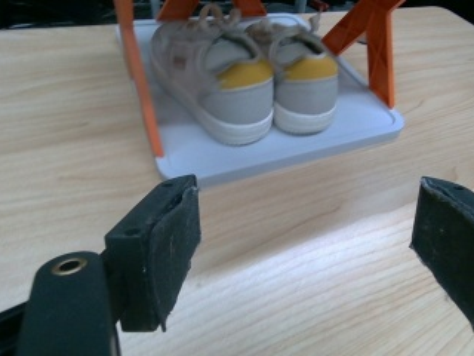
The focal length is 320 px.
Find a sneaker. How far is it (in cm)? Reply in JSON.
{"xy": [214, 70], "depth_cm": 24.2}
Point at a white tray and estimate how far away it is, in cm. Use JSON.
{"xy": [368, 125], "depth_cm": 31.4}
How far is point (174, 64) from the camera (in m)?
0.270
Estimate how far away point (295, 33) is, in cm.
28.3
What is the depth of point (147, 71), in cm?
32.0
